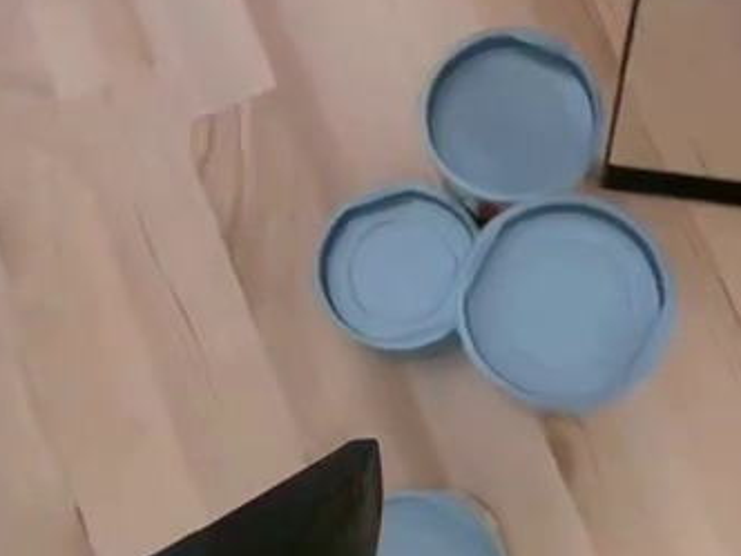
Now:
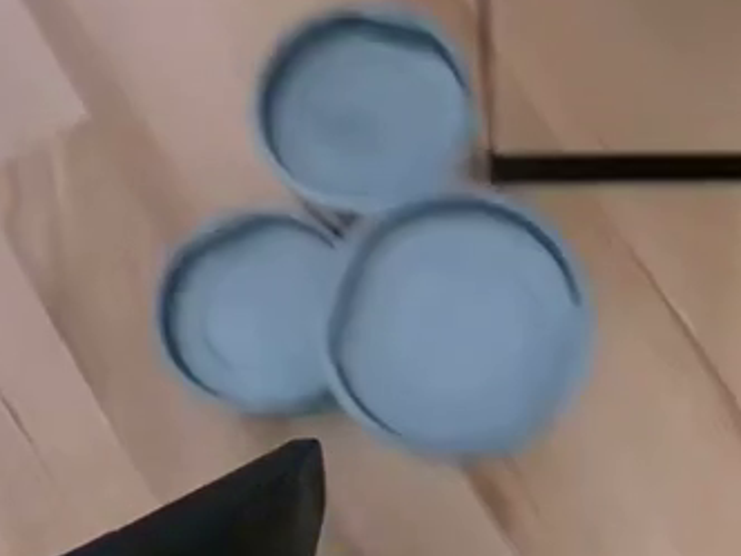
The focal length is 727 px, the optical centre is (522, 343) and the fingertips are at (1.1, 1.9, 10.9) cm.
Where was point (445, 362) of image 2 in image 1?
[549, 332]
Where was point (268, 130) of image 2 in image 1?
[430, 123]
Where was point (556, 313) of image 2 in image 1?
[643, 309]
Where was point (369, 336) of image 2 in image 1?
[491, 302]
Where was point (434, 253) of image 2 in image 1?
[552, 244]
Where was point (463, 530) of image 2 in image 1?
[533, 474]
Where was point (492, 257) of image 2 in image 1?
[598, 255]
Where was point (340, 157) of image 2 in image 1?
[485, 154]
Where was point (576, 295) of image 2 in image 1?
[663, 297]
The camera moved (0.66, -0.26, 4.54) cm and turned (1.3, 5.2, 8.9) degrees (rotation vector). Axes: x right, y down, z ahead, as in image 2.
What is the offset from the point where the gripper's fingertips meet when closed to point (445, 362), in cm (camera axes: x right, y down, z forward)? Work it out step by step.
In image 1: (549, 332)
Lens distortion: small
Without the rotation = (549, 332) rotated by (-1.3, -5.2, -8.9) degrees = (482, 350)
Shift in x = 482 - 445 = 37 px
Pixels from centre = 482 - 522 = -40 px
Depth = (focal length * move right - pixels from centre * move ahead) / shift = (727 * 0.66 - (-40) * 4.54) / 37 = (479.82 - (-181.6)) / 37 = 661.42 / 37 = 17.9 cm
Right of the camera = (x - centre x) * depth / focal length = (445 - 522) * 17.9 / 727 = -1.9 cm
Down from the camera = (y - centre y) * depth / focal length = (362 - 343) * 17.9 / 727 = 0.5 cm
From the fingertips = (right, down, depth) - fingertips = (-1.9, 0.5, 17.9) - (1.1, 1.9, 10.9) = (-3.0, -1.4, 7.0) cm
Between the fingers? no
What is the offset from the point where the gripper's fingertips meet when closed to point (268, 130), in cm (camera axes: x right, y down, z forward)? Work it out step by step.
In image 1: (430, 123)
Lens distortion: small
Without the rotation = (430, 123) rotated by (-1.3, -5.2, -8.9) degrees = (331, 159)
Shift in x = 331 - 268 = 63 px
Pixels from centre = 331 - 522 = -191 px
Depth = (focal length * move right - pixels from centre * move ahead) / shift = (727 * 0.66 - (-191) * 4.54) / 63 = (479.82 - (-867.14)) / 63 = 1346.96 / 63 = 21.4 cm
Right of the camera = (x - centre x) * depth / focal length = (268 - 522) * 21.4 / 727 = -7.5 cm
Down from the camera = (y - centre y) * depth / focal length = (130 - 343) * 21.4 / 727 = -6.3 cm
From the fingertips = (right, down, depth) - fingertips = (-7.5, -6.3, 21.4) - (1.1, 1.9, 10.9) = (-8.6, -8.2, 10.5) cm
Between the fingers? no
